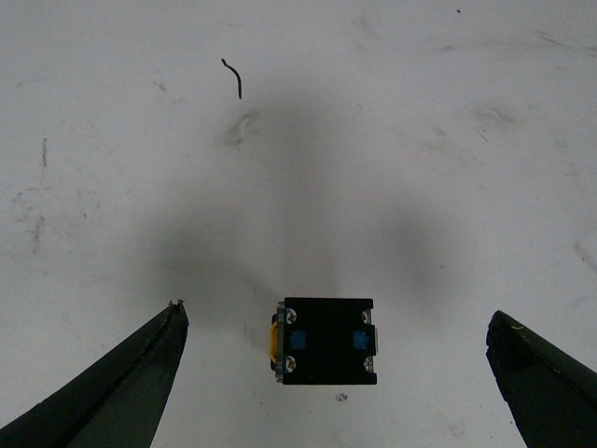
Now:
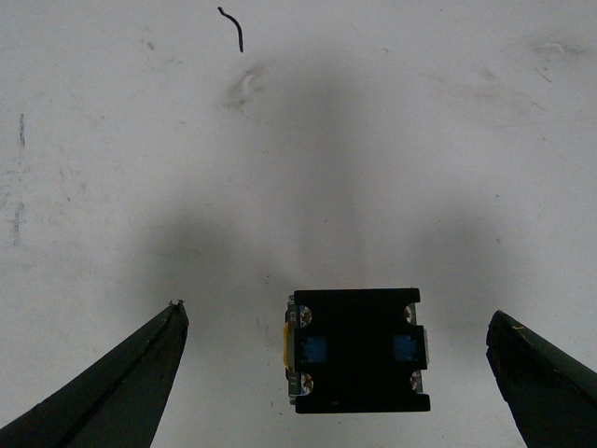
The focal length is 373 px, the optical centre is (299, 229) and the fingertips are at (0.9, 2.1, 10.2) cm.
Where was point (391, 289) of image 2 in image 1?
[353, 299]
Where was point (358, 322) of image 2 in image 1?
[329, 321]
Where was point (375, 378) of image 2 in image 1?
[339, 361]
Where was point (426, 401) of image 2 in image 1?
[374, 378]
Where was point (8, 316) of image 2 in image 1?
[26, 315]
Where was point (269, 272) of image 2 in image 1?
[256, 284]
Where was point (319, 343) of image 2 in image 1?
[301, 336]
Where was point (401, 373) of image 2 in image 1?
[358, 358]
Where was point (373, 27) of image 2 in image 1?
[350, 86]
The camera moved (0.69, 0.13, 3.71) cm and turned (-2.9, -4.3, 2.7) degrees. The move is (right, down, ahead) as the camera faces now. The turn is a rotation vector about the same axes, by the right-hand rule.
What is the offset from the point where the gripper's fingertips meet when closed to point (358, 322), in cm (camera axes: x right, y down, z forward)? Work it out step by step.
Same point in image 1: (329, 321)
Lens distortion: small
Corrected for the turn = (329, 321) rotated by (2.9, 4.3, -2.7) degrees = (361, 300)
Shift in y = 300 - 322 = -22 px
Pixels from centre = 300 - 229 = 71 px
Depth = (focal length × move down - pixels from centre × move ahead) / shift = (373 × 0.13 - 71 × 3.71) / (-22) = (48.49 - 263.41) / (-22) = -214.92 / (-22) = 9.8 cm
Right of the camera = (x - centre x) × depth / focal length = (358 - 299) × 9.8 / 373 = 1.6 cm
Down from the camera = (y - centre y) × depth / focal length = (322 - 229) × 9.8 / 373 = 2.4 cm
Offset = (right, down, depth) - fingertips = (1.6, 2.4, 9.8) - (0.9, 2.1, 10.2) = (0.7, 0.3, -0.4) cm
Between the fingers? yes
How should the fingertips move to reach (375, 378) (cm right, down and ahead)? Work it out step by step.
Same point in image 1: (339, 361)
Lens distortion: small
Corrected for the turn = (339, 361) rotated by (2.9, 4.3, -2.7) degrees = (372, 339)
Shift in y = 339 - 378 = -39 px
Pixels from centre = 339 - 229 = 110 px
Depth = (focal length × move down - pixels from centre × move ahead) / shift = (373 × 0.13 - 110 × 3.71) / (-39) = (48.49 - 408.1) / (-39) = -359.61 / (-39) = 9.2 cm
Right of the camera = (x - centre x) × depth / focal length = (375 - 299) × 9.2 / 373 = 1.9 cm
Down from the camera = (y - centre y) × depth / focal length = (378 - 229) × 9.2 / 373 = 3.7 cm
Offset = (right, down, depth) - fingertips = (1.9, 3.7, 9.2) - (0.9, 2.1, 10.2) = (1.0, 1.6, -1.0) cm
Between the fingers? yes
